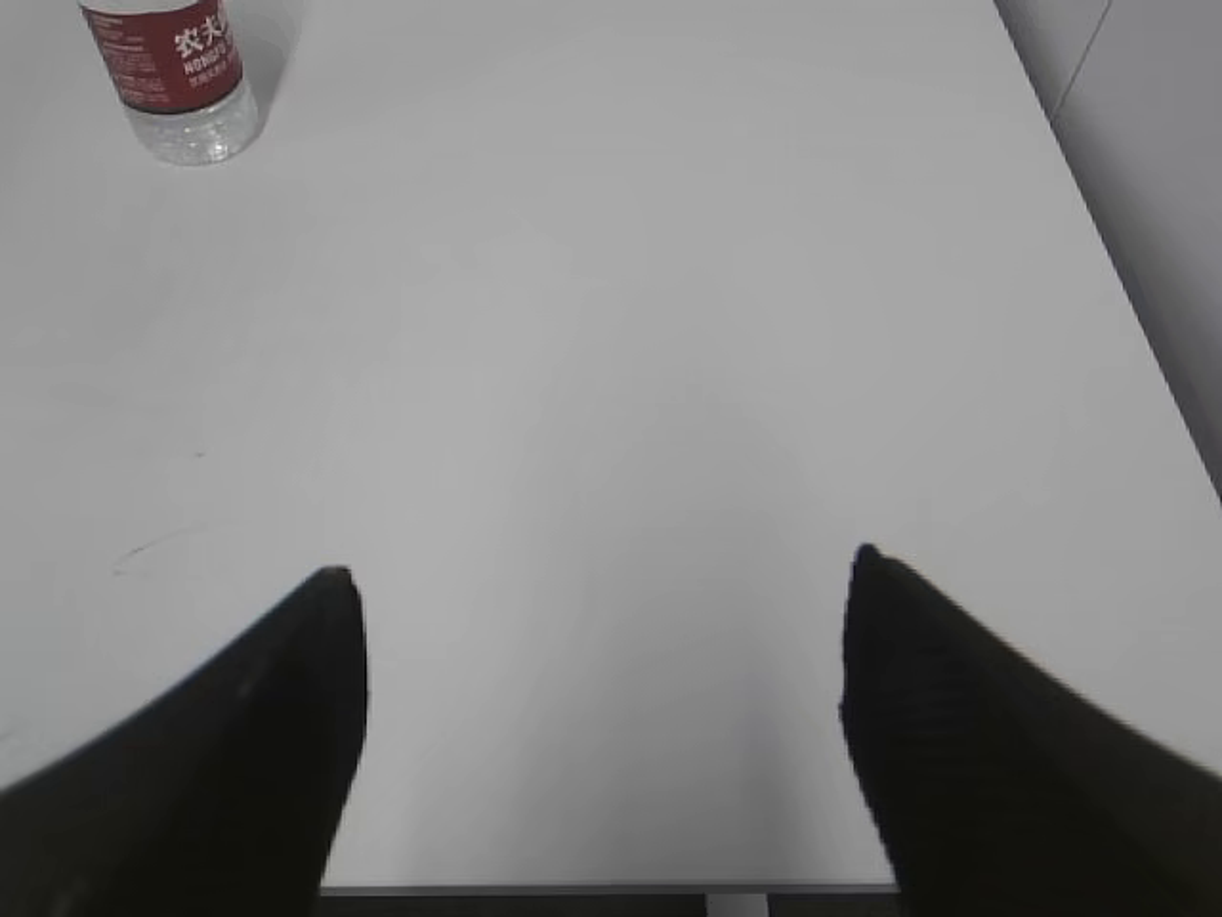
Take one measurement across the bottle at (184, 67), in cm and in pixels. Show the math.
Physical span: about 6.0 cm
Opposite edges: (120, 92), (235, 48)
Span in the image = sqrt((235 - 120)^2 + (92 - 48)^2) = 123 px
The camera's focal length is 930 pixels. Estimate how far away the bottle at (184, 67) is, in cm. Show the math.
Distance = focal length * physical span / span in the image = 930 * 6.0 / 123 = 45.4 cm
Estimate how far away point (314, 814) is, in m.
0.097
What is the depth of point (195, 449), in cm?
40.0
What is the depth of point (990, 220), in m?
0.506
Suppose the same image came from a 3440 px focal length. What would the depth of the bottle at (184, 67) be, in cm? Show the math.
Distance = focal length * physical span / span in the image = 3440 * 6.0 / 123 = 167.8 cm
